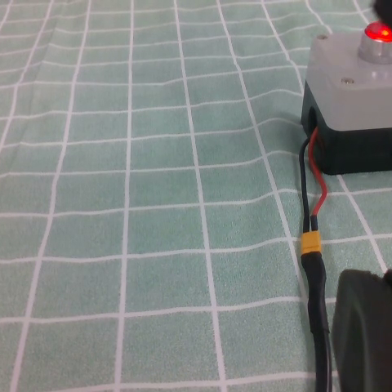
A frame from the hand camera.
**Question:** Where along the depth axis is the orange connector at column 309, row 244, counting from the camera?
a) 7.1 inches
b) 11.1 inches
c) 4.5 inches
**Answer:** b)

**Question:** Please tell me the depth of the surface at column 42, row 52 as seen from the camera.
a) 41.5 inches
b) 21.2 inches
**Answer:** b)

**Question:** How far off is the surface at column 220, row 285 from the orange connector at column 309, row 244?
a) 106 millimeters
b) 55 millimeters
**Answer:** b)

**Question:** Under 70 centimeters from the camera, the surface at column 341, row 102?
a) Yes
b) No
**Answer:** a)

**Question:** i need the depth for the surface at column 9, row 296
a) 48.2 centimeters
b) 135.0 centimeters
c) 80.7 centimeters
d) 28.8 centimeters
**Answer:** d)

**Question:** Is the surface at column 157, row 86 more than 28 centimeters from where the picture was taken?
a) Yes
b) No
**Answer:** a)

